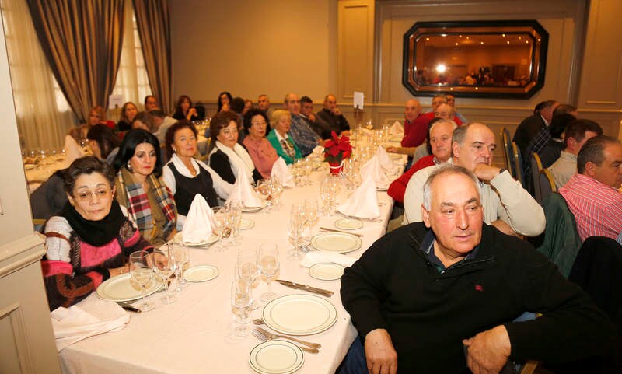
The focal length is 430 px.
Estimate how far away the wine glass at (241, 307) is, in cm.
156.6
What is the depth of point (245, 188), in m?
2.986
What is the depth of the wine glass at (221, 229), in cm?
233.6
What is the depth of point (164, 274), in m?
1.746
